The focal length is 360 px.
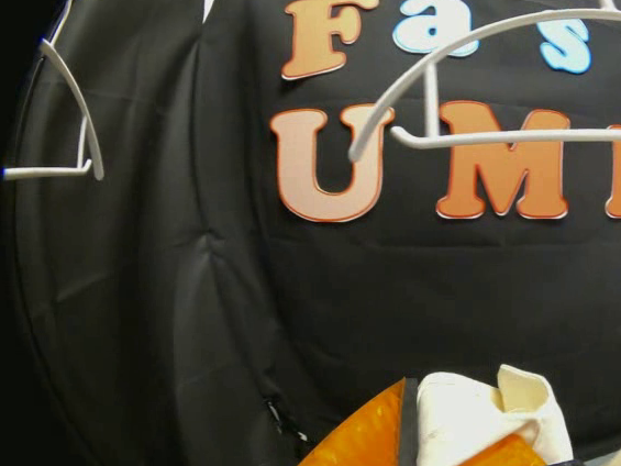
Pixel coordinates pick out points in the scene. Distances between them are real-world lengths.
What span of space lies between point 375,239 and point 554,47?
0.74 m

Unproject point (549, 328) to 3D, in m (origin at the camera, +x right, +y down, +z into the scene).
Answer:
(0.584, 0.287, 0.706)

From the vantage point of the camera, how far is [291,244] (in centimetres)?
86.2

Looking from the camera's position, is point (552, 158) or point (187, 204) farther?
point (187, 204)

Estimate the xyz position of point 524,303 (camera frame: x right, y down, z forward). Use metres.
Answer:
(0.508, 0.204, 0.717)

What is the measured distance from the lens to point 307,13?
772mm

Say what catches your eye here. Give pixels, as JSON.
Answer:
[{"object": "bare hanger", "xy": [574, 84]}]

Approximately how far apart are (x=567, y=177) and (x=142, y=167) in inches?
41.77

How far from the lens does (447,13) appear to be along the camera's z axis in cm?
66.3

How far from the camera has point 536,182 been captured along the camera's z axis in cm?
67.0

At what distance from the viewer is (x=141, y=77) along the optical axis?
76.5 cm

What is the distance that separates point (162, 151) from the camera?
892mm

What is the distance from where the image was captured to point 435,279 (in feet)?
2.49

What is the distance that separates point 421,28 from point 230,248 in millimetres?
816

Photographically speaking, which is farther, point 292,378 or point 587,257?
point 292,378

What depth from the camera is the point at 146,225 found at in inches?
33.24

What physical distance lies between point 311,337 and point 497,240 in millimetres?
546
